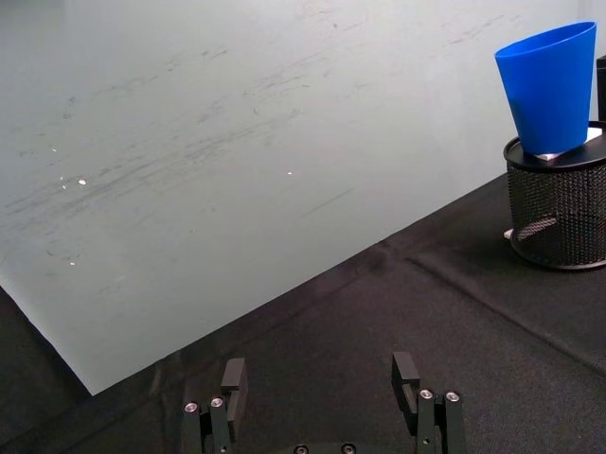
Depth of the point at (506,19) from the viewer?
(A) 770 mm (B) 6843 mm (C) 3304 mm (D) 1595 mm
(A) 770 mm
Is the point at (401,347) or is the point at (172,85) the farther one from the camera?
(A) the point at (172,85) (B) the point at (401,347)
(A) the point at (172,85)
Is the point at (69,52) in front of the point at (261,241), as seen from the camera?
(A) No (B) Yes
(B) Yes
The point at (425,320) or the point at (131,58): which one is farther away from the camera?
(A) the point at (131,58) (B) the point at (425,320)
(A) the point at (131,58)
Checking: how far is the point at (261,241) from the point at (69,52)?
(A) 686 mm (B) 432 mm (C) 1088 mm
(B) 432 mm
